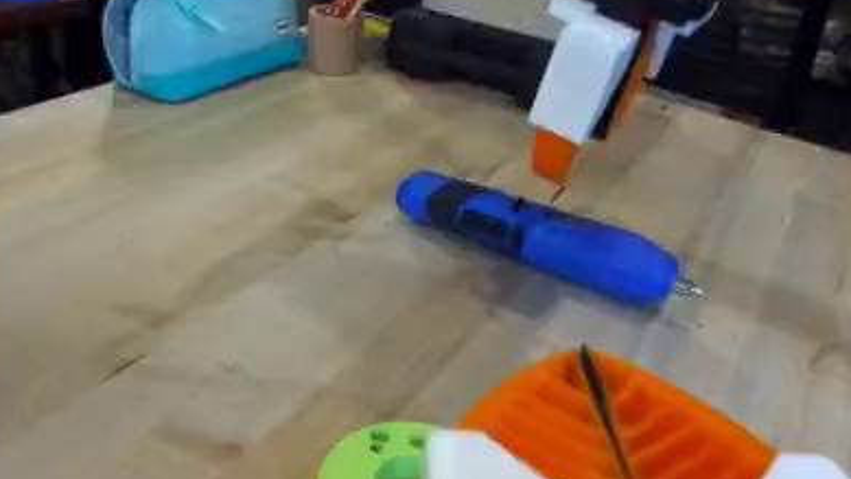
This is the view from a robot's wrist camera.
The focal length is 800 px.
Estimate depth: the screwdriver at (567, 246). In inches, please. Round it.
About 21 inches.
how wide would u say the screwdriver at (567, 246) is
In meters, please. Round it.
About 0.04 meters.
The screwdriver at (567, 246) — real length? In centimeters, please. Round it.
About 23 centimeters.
